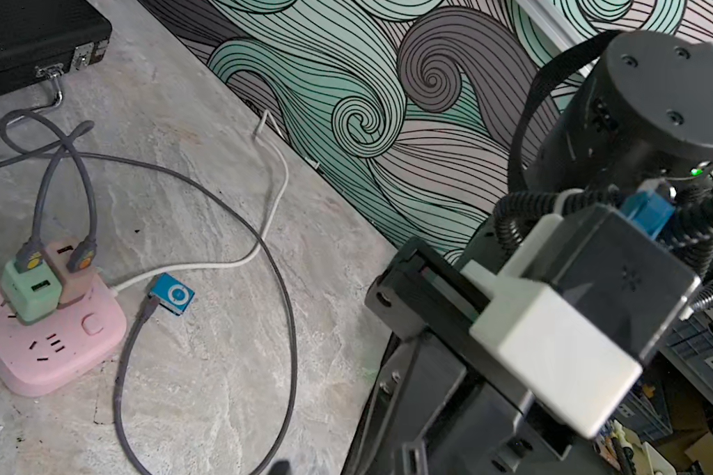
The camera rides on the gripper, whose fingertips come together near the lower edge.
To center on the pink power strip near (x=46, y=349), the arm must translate left.
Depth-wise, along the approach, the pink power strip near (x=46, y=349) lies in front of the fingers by 23.6 cm.
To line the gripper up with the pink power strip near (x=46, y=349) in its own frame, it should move 26.7 cm left and 18.8 cm down.
